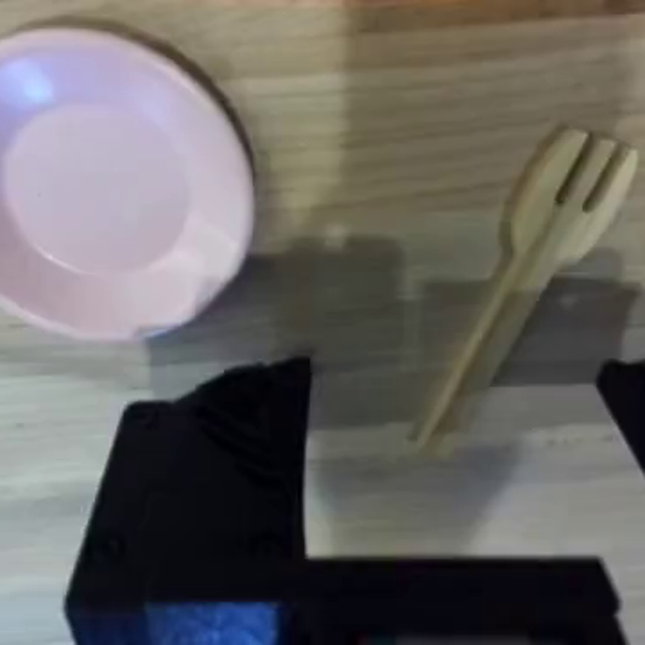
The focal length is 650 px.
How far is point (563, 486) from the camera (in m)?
0.244
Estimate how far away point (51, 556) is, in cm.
24.5
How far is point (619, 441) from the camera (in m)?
0.233
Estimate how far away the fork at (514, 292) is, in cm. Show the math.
True span ≈ 11.3 cm
Endpoints: (431, 447), (601, 134)
Span in the image = √((601 - 431)² + (447 - 134)²) = 356 px
Depth = focal length × true span / span in the image = 650 × 11.3 / 356 = 20.6 cm
